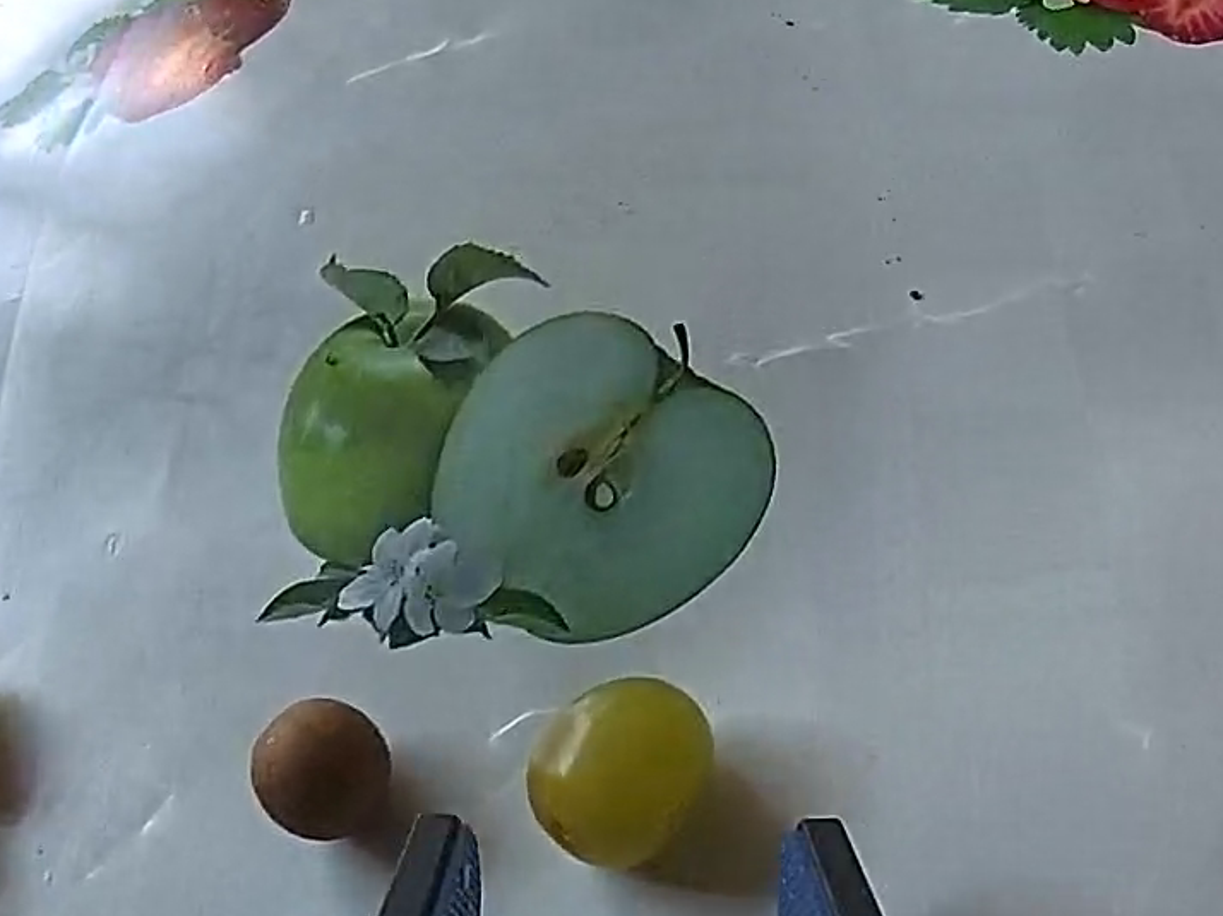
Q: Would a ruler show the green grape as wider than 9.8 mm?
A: Yes
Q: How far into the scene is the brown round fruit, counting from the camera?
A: Around 147 mm
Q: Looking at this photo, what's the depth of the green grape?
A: Around 136 mm
